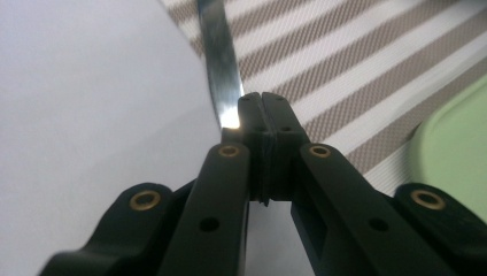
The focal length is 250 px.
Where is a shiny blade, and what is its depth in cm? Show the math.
Position in the image: (222, 63)
Edge pixels: (206, 66), (236, 60)
Size in the image = sqrt((236 - 206)^2 + (66 - 60)^2) = 31 px
Actual size ≈ 1.5 cm
Depth = focal length * actual size / size in the image = 250 * 1.5 / 31 = 12.1 cm
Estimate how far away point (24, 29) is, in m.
0.12
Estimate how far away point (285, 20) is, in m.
0.13
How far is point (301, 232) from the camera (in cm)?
7.7
